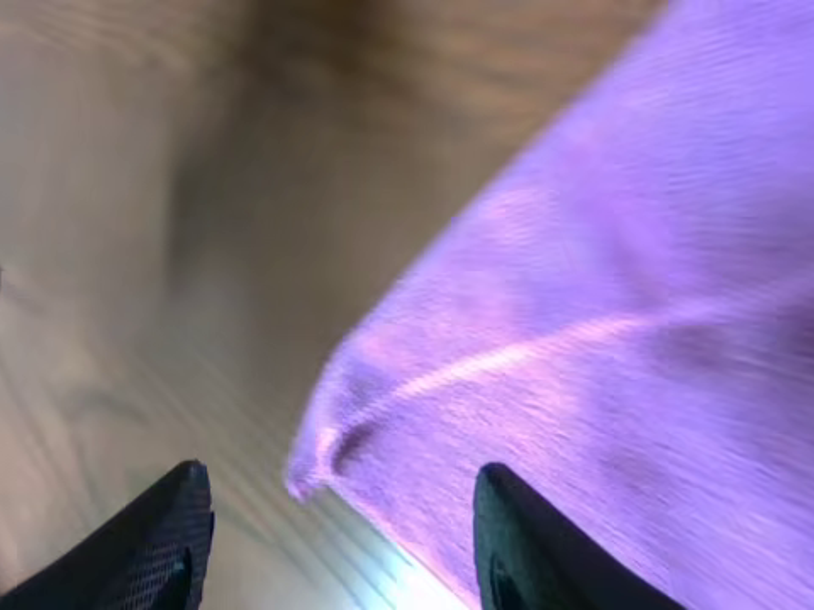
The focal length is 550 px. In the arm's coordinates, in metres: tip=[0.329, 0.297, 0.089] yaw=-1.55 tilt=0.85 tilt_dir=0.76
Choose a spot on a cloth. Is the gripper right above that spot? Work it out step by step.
Cloth: at (623, 341)
Going straight down, the gripper lands at: (526, 455)
Offset right in the picture ≈ 0.030 m
Offset up in the picture ≈ 0.034 m
Picture right, in the arm's axes = (cos(yaw), sin(yaw)) = (cos(-1.55), sin(-1.55)) = (0.021, -1.000)
Picture up, in the arm's axes = (-sin(yaw), cos(yaw)) = (1.000, 0.021)
Move = offset right × picture right + offset up × picture up = 0.030 × (0.021, -1.000) + 0.034 × (1.000, 0.021) = (0.035, -0.029) m
New position = tip + move = (0.329, 0.297) + (0.035, -0.029) = (0.364, 0.268) m
Distance to move = √(0.035² + (-0.029)²) = 0.045 m
Lined up (within 0.02 m)? 0.045 ≥ 0.02, so no
